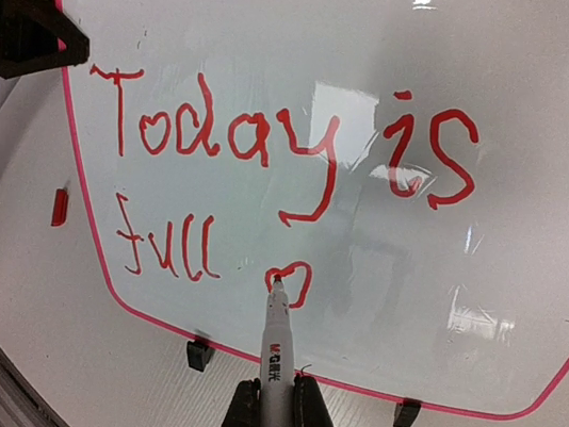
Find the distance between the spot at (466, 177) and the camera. approx. 15.1 centimetres
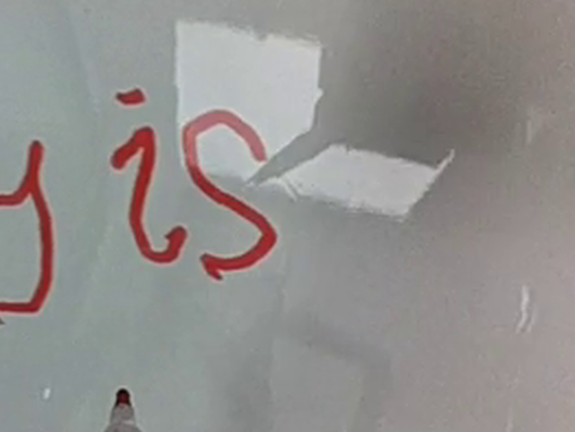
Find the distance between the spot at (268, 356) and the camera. approx. 21.8 centimetres
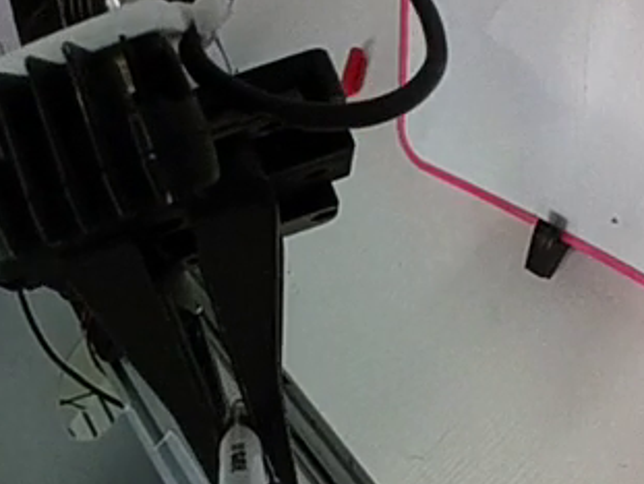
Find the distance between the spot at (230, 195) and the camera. approx. 16.1 centimetres
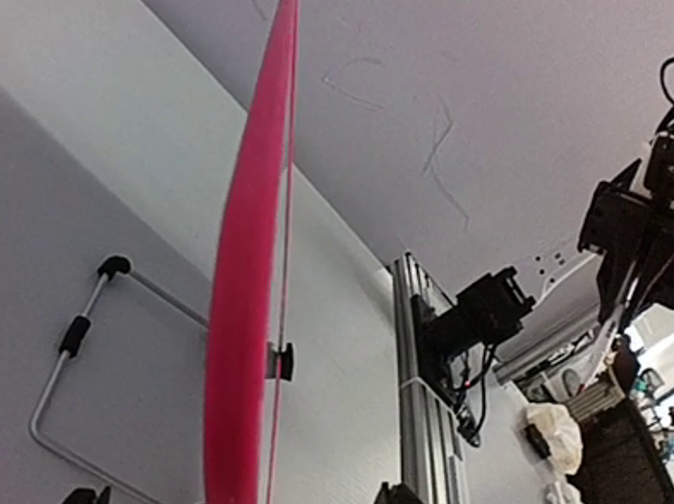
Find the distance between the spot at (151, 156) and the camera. approx. 50.9 centimetres
